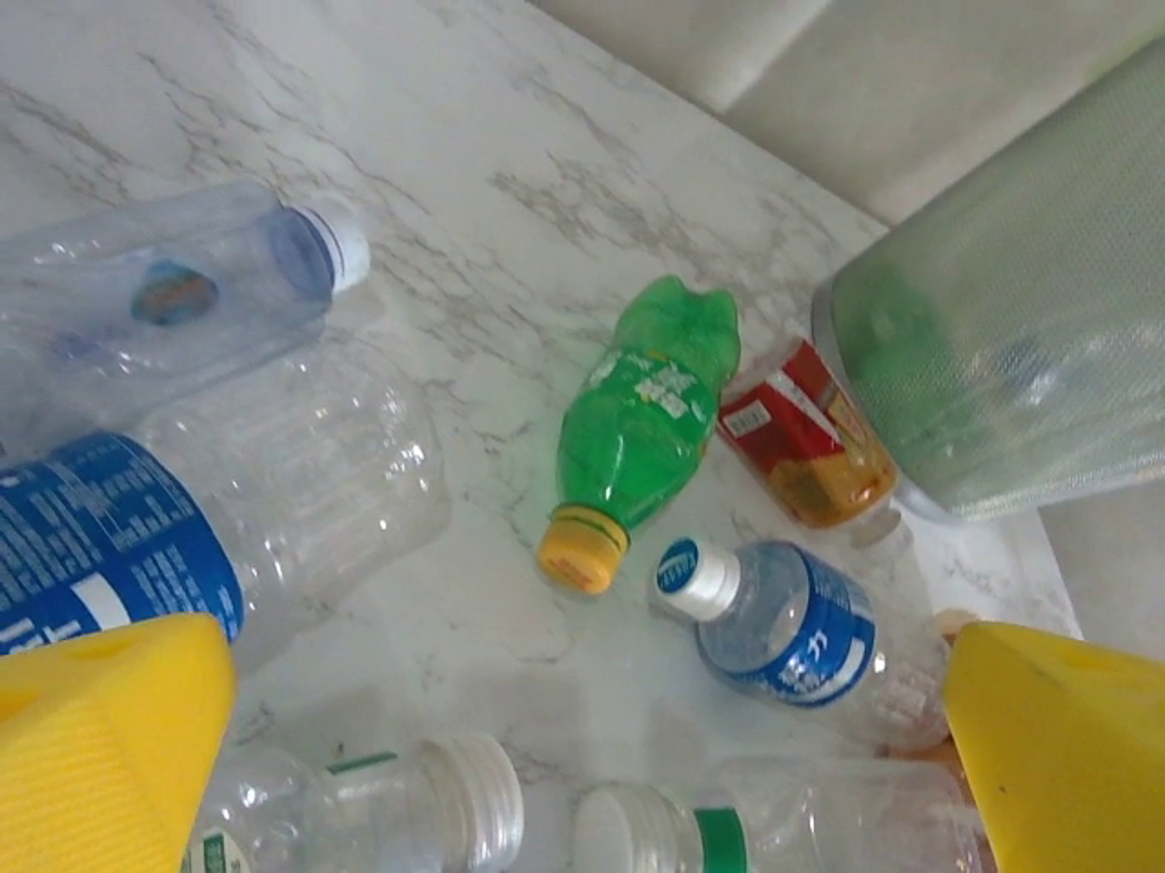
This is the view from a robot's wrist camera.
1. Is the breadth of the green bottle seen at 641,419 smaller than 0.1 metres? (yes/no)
Yes
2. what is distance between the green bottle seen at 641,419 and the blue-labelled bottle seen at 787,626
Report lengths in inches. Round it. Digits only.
4
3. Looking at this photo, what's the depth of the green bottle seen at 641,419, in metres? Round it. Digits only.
0.28
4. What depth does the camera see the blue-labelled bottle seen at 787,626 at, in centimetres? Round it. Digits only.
28
